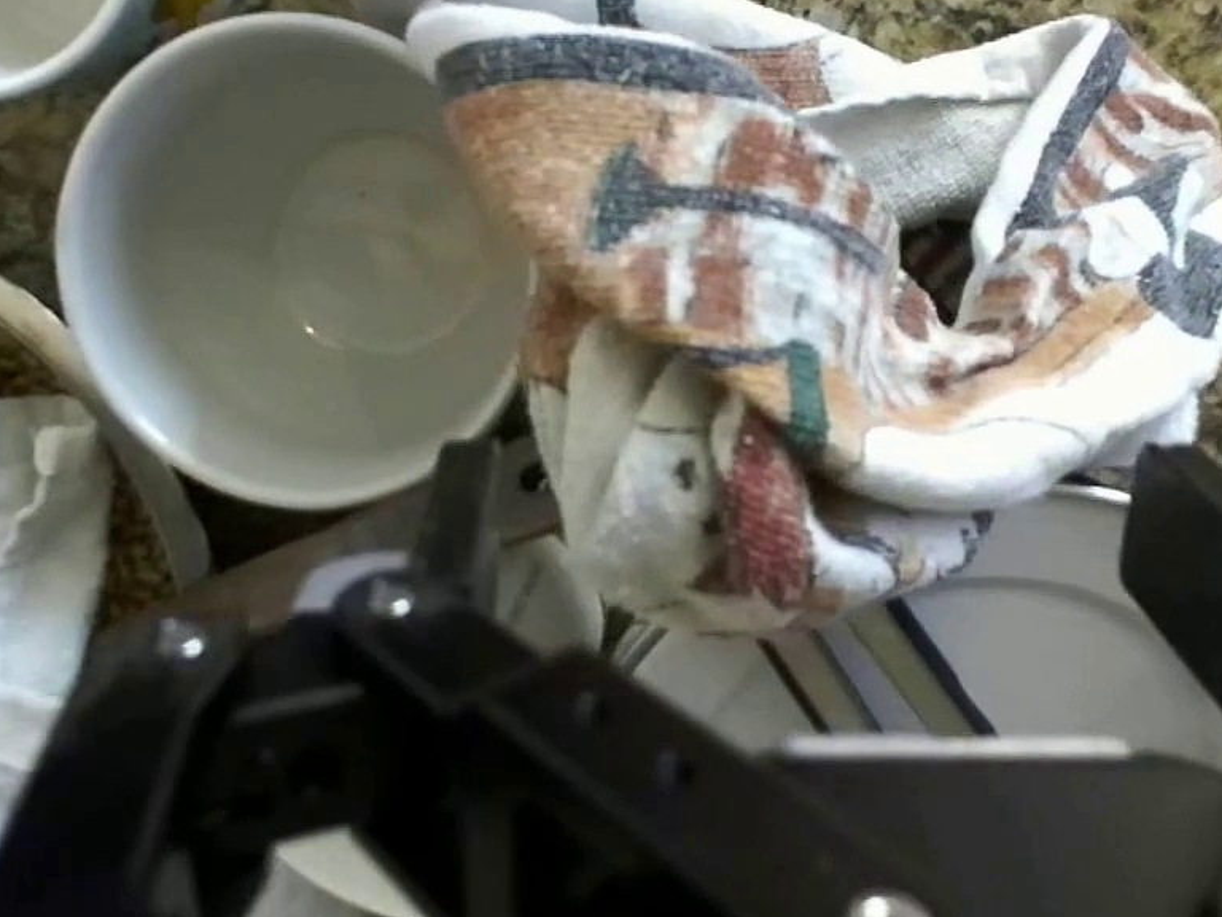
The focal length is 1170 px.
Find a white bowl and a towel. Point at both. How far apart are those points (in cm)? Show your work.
White bowl: pixel (295, 277), depth: about 35.1 cm
Towel: pixel (782, 452), depth: about 19.0 cm
Difference in the image plane: about 12.6 cm
Depth difference = 35.1 - 19.0 = 16.1 cm
Distance = sqrt(difference in the image plane^2 + depth difference^2) = sqrt(12.6^2 + 16.1^2) = 20.4 cm
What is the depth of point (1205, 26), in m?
0.335
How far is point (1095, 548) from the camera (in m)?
0.287
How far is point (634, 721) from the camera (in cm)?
9.0
